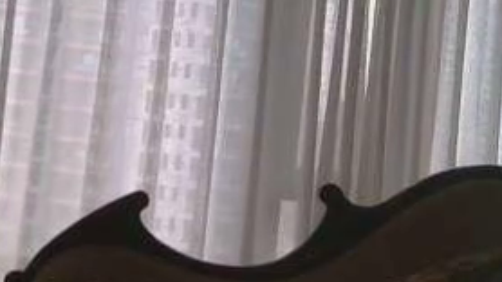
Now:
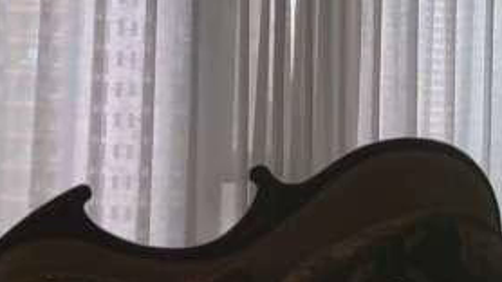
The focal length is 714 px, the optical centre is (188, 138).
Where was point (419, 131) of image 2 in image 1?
[500, 161]
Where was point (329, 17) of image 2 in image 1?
[409, 33]
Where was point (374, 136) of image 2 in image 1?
[451, 163]
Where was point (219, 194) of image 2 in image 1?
[278, 212]
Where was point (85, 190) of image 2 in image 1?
[142, 198]
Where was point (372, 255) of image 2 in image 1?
out of view
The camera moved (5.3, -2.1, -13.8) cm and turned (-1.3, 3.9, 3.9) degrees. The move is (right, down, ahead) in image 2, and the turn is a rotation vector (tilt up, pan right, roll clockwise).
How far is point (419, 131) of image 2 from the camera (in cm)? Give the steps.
Same point in image 1: (500, 161)
Lens distortion: small
With the camera's turn undone = (500, 161) rotated by (1.3, -3.9, -3.9) degrees = (444, 125)
Shift in x = 444 - 419 = 25 px
Pixels from centre = 444 - 188 = 256 px
Depth = (focal length * move right - pixels from centre * move ahead) / shift = (714 * 5.3 - 256 * (-13.8)) / 25 = (3784.2 - (-3532.8)) / 25 = 7317 / 25 = 292.7 cm
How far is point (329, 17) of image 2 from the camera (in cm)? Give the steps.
Same point in image 1: (409, 33)
Lens distortion: small
With the camera's turn undone = (409, 33) rotated by (1.3, -3.9, -3.9) degrees = (350, 5)
Shift in x = 350 - 329 = 21 px
Pixels from centre = 350 - 188 = 162 px
Depth = (focal length * move right - pixels from centre * move ahead) / shift = (714 * 5.3 - 162 * (-13.8)) / 21 = (3784.2 - (-2235.6)) / 21 = 6019.8 / 21 = 286.7 cm
